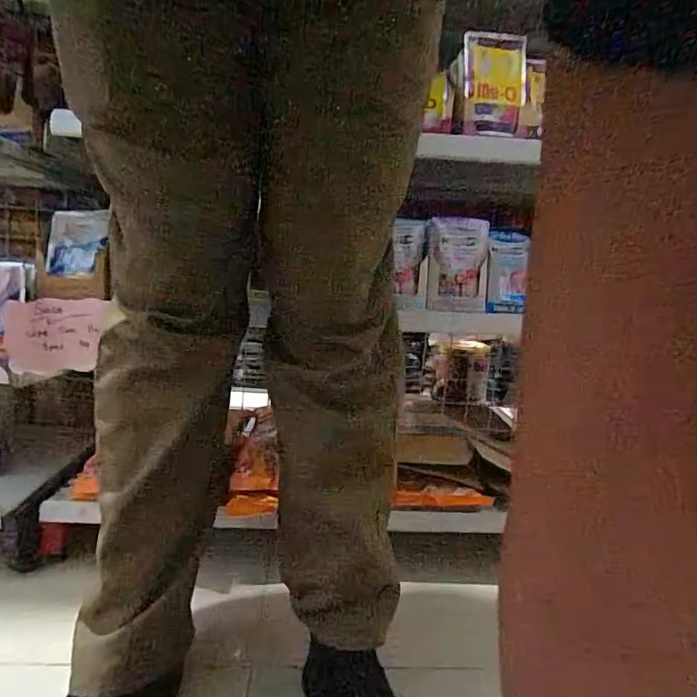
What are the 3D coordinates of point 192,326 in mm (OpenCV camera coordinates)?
(-169, -24, 544)

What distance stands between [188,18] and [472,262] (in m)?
0.47

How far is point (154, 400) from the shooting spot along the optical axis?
0.54 meters

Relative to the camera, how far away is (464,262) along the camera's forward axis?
738 millimetres

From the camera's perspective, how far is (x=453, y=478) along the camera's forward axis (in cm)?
81.0

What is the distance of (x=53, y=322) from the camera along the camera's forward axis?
69.3 cm

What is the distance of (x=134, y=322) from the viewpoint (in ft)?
1.69

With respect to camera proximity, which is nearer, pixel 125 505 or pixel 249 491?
pixel 125 505

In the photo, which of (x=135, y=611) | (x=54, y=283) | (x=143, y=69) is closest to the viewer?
(x=143, y=69)

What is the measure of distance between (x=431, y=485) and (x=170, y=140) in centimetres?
61.6

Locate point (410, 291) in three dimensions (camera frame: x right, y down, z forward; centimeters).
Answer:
(9.2, -8.5, 74.7)

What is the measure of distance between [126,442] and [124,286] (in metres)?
0.16

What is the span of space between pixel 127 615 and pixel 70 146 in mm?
624

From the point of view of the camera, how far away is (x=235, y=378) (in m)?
0.57

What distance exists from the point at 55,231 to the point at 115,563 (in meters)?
0.48

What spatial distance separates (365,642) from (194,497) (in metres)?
0.25

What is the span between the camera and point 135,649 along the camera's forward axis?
50.3 centimetres

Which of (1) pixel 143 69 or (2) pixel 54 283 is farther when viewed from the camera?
(2) pixel 54 283

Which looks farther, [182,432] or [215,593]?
[215,593]

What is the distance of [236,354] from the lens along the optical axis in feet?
1.86

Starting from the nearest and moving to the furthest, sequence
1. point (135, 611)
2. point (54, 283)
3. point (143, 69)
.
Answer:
point (143, 69)
point (135, 611)
point (54, 283)

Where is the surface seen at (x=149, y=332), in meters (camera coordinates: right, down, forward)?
(-0.207, -0.016, 0.523)

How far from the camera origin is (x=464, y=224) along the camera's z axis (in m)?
0.73
